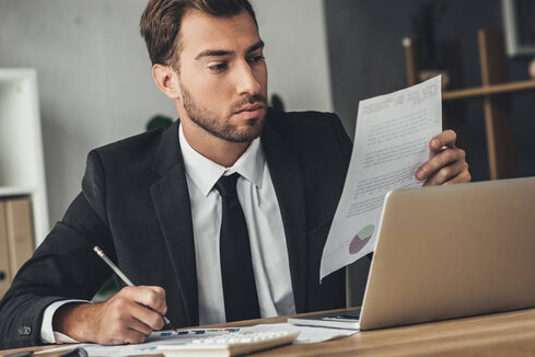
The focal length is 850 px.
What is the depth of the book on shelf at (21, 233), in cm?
304.3
